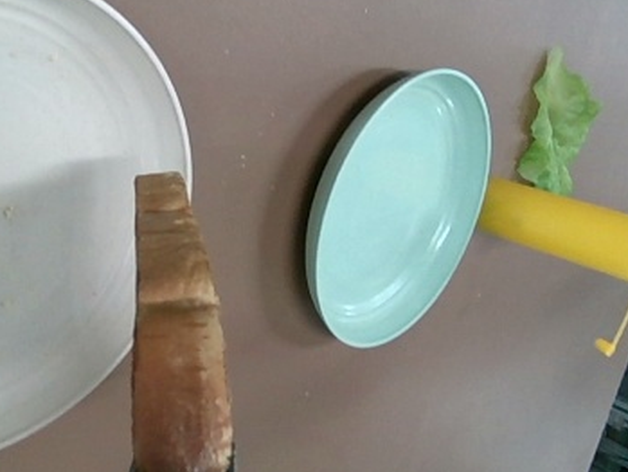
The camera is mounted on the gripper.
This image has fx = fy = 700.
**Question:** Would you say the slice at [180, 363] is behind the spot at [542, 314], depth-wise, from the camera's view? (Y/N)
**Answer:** N

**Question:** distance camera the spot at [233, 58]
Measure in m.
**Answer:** It's 0.357 meters away.

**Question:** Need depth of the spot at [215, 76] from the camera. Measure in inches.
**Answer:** Its depth is about 13.9 inches.

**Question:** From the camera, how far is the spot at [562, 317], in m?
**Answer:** The depth is 0.962 meters.

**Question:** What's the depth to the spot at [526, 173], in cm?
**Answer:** I'd estimate 68.3 centimeters.

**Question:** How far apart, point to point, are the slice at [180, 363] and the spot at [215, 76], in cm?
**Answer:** Around 24.9 centimeters.

